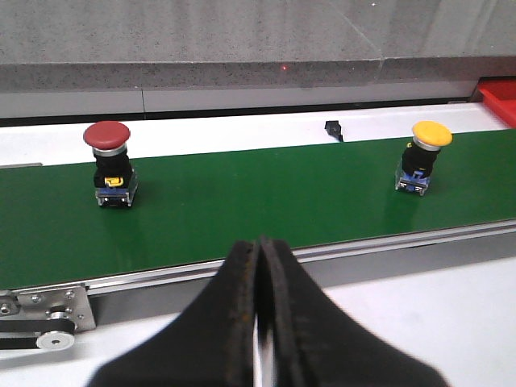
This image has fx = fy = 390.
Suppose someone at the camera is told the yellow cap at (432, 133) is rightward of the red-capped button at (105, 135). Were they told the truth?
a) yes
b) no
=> a)
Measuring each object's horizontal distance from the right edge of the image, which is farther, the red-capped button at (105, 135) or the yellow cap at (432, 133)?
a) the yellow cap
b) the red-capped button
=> b)
